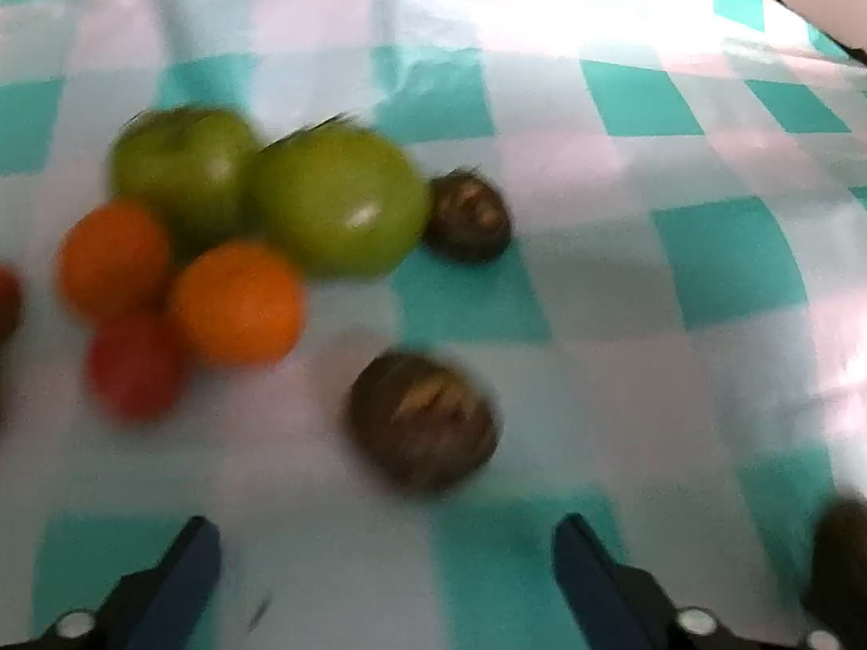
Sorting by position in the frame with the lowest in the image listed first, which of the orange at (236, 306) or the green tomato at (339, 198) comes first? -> the orange
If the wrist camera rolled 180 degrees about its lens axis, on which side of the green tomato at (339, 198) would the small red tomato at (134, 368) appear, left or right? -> right
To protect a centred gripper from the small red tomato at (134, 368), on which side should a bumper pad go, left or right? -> left
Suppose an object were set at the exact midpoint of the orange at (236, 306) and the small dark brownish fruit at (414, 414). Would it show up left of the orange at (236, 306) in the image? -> no
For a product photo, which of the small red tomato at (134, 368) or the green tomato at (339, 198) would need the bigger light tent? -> the green tomato
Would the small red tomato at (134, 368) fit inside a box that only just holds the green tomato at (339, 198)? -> yes
